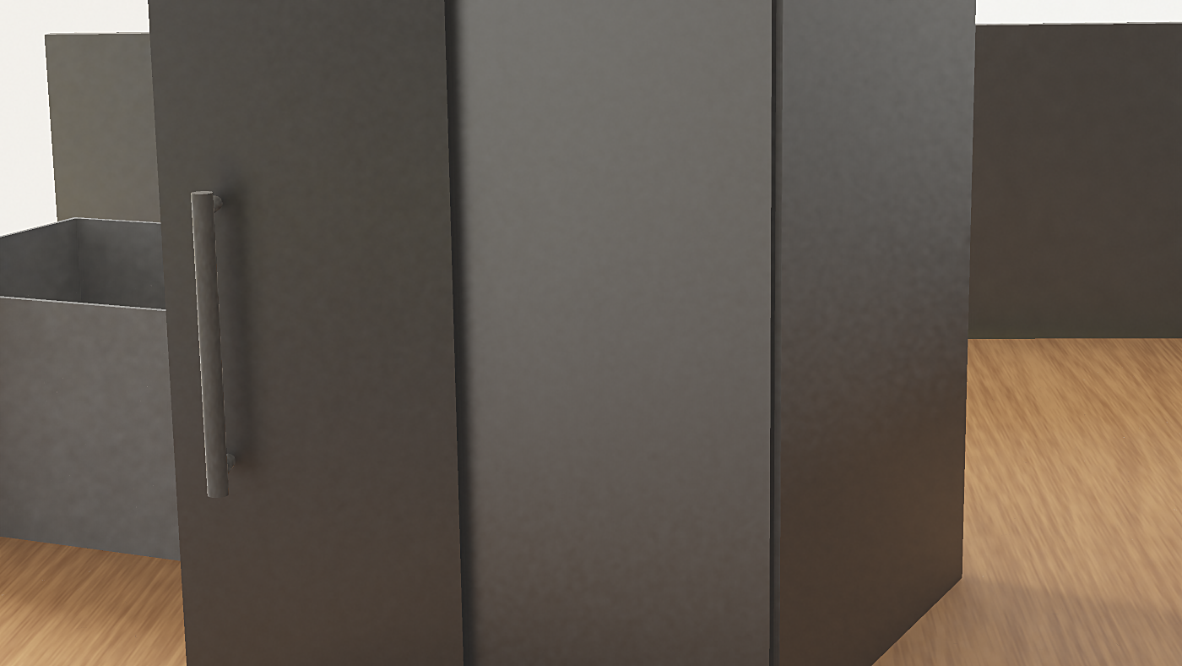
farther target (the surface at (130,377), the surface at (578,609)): The surface at (130,377)
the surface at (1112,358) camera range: 195 centimeters
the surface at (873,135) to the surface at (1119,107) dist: 96 centimeters
